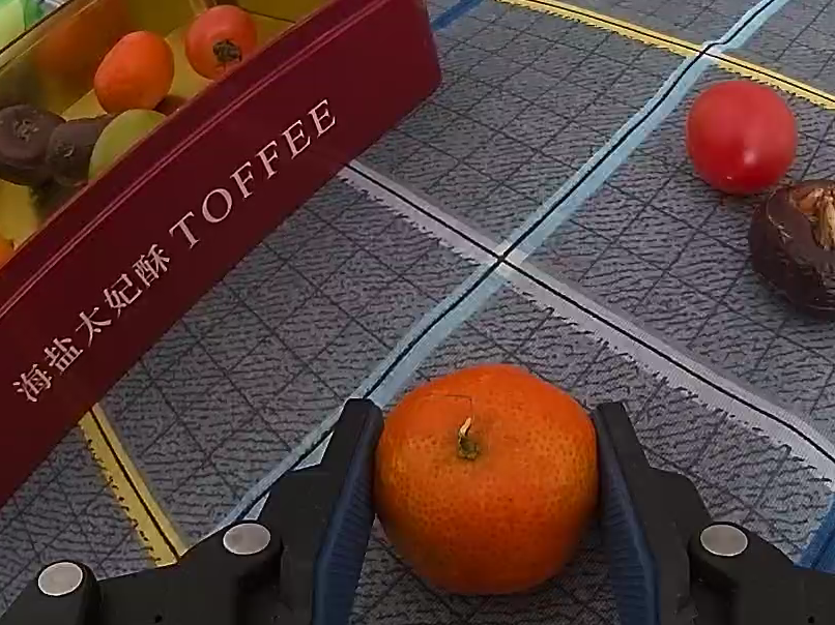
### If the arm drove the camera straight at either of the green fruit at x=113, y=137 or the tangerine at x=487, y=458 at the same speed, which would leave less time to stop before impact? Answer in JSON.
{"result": "the tangerine"}

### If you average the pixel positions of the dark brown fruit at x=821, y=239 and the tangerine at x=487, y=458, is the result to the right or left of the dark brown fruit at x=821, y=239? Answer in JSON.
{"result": "left"}

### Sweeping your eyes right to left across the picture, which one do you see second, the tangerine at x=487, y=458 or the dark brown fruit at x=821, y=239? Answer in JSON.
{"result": "the tangerine"}

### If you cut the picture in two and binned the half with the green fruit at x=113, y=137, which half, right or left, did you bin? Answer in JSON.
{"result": "left"}

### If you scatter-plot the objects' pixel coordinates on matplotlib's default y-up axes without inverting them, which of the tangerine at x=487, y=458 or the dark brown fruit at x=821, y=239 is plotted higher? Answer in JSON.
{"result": "the tangerine"}

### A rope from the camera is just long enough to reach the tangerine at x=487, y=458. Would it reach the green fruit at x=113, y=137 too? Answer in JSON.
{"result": "no"}

